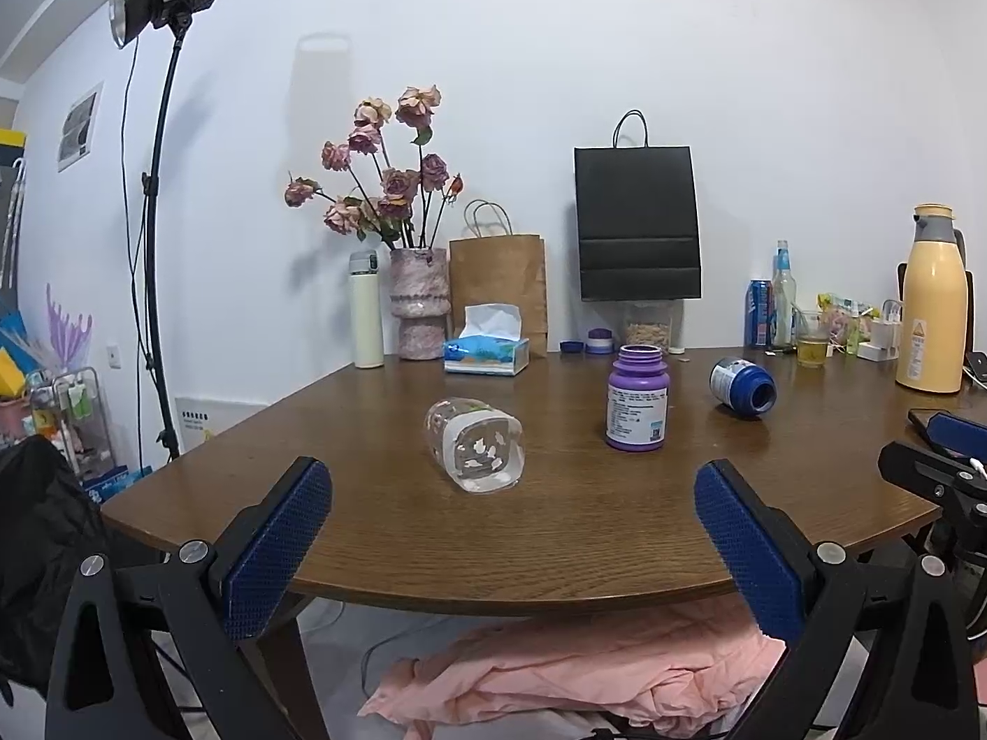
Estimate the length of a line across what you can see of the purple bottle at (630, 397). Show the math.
Physical size ≈ 6.1 cm
Endpoints: (607, 396), (668, 400)
Size in the image = √((668 − 607)² + (400 − 396)²) = 61 px
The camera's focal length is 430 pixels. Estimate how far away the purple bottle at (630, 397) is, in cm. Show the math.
Depth = focal length × physical size ÷ size in the image = 430 × 6.1 ÷ 61 = 43.0 cm
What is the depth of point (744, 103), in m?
0.883
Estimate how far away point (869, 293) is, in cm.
93.1
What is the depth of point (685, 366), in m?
0.787
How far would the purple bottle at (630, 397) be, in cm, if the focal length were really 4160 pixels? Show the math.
Depth = focal length × physical size ÷ size in the image = 4160 × 6.1 ÷ 61 = 416.0 cm
